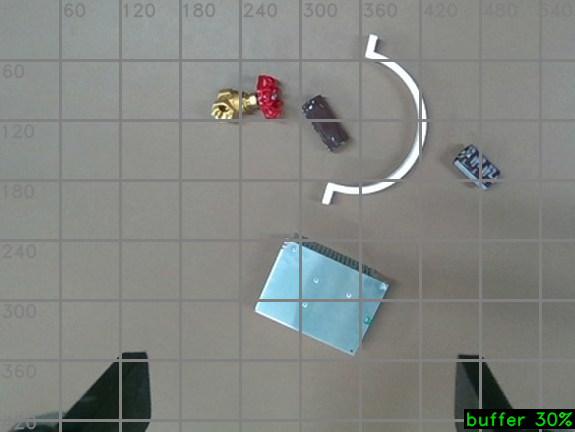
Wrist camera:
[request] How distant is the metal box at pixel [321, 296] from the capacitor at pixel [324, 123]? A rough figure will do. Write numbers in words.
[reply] Two hundred millimetres
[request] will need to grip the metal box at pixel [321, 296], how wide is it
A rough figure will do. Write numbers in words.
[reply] One hundred thirty-one millimetres
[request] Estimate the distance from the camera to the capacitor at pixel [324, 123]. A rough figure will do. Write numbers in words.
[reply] Five hundred ninety-one millimetres
